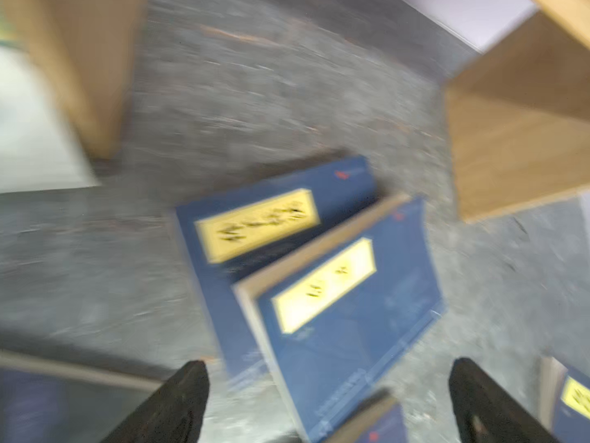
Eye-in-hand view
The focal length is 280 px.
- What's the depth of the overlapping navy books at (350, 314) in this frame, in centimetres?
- Roughly 22.8 cm from the viewpoint.
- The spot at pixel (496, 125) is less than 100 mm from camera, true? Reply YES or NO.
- NO.
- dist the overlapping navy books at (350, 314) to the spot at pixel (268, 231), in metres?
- That's roughly 0.094 m.
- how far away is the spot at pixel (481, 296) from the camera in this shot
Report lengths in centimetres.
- I'd estimate 32.5 cm.
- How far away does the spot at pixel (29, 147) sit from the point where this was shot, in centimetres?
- Estimated at 15.5 cm.
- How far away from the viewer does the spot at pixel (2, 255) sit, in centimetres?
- Looks like 18.4 cm.
